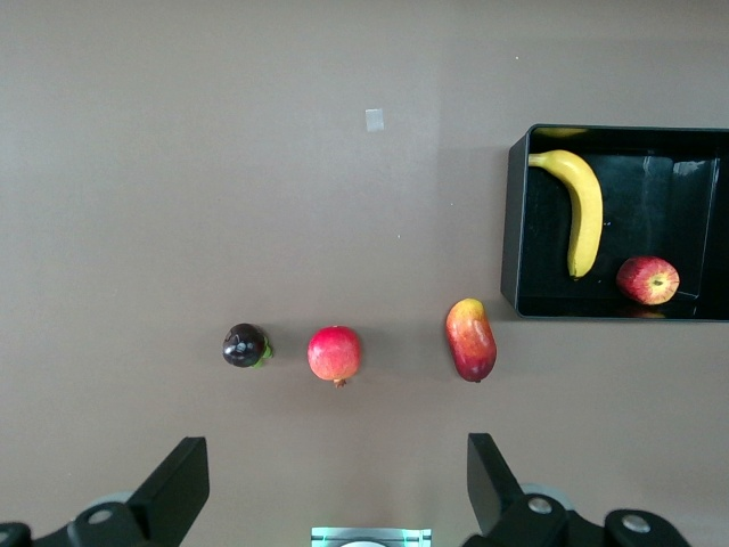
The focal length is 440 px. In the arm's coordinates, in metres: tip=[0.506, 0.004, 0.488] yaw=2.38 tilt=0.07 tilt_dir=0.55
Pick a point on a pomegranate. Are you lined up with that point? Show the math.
Pomegranate: pixel (334, 354)
Going straight down, the gripper lands at: (367, 269)
Gap right in the image ≈ -0.045 m
Gap up in the image ≈ -0.109 m
Image right, in the arm's axes = (cos(yaw), sin(yaw)) = (cos(2.38), sin(2.38)) = (-0.724, 0.690)
Image up, in the arm's axes = (-sin(yaw), cos(yaw)) = (-0.690, -0.724)
Move = gap right × image right + gap up × image up = -0.045 × (-0.724, 0.690) + (-0.109) × (-0.690, -0.724) = (0.108, 0.048) m
Target = tip + move = (0.506, 0.004) + (0.108, 0.048) = (0.614, 0.052) m
Distance to move = √(0.108² + 0.048²) = 0.118 m
Lined up (within 0.02 m)? 0.118 ≥ 0.02, so no
